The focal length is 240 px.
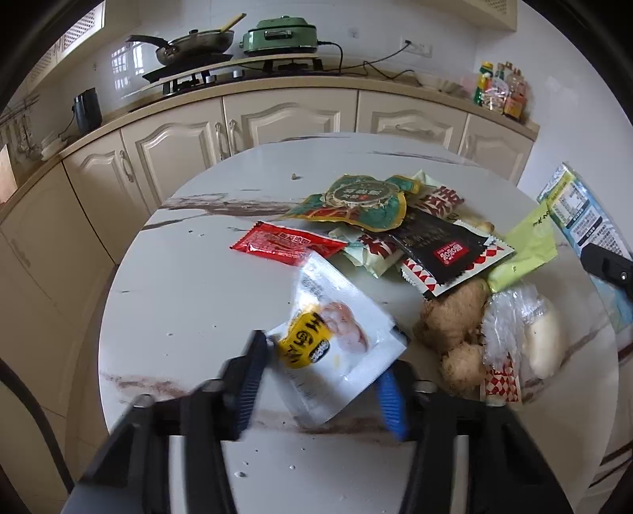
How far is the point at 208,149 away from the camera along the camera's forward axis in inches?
29.50

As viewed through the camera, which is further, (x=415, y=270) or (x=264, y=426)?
(x=415, y=270)

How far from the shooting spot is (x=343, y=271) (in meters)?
0.198

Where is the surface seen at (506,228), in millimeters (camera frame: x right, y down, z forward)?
(224, -62, 249)

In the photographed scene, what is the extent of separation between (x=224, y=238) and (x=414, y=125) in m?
0.837

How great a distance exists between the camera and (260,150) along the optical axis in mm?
361

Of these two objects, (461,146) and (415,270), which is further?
(461,146)

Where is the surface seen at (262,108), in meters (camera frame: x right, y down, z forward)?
(-0.190, -0.542, 0.670)

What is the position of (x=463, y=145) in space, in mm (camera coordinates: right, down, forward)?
(553, -527, 799)

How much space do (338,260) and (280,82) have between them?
0.725m

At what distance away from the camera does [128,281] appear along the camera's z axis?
186 millimetres

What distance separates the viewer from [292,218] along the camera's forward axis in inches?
8.93

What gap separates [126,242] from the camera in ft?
3.275

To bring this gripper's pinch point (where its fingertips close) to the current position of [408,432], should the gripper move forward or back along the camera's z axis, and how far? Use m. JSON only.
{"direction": "back", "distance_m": 0.061}

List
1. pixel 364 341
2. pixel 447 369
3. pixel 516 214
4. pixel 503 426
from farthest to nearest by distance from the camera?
pixel 516 214 > pixel 447 369 > pixel 364 341 > pixel 503 426

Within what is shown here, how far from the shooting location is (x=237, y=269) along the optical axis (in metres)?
0.198

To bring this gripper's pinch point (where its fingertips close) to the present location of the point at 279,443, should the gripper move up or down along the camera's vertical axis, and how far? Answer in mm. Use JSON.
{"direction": "down", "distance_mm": 54}

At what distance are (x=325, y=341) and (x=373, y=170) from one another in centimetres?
27.9

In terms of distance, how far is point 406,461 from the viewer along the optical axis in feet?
0.363

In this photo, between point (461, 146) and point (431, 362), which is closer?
point (431, 362)

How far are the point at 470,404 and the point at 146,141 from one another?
1053mm

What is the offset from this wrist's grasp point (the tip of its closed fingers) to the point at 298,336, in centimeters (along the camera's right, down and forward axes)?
(-1.1, -0.8, -1.4)

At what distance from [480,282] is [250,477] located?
17.8 cm

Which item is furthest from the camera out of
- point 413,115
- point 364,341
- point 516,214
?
point 413,115

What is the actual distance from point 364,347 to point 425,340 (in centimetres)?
7.2

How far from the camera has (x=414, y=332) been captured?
0.528ft

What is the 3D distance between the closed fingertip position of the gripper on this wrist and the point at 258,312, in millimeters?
62
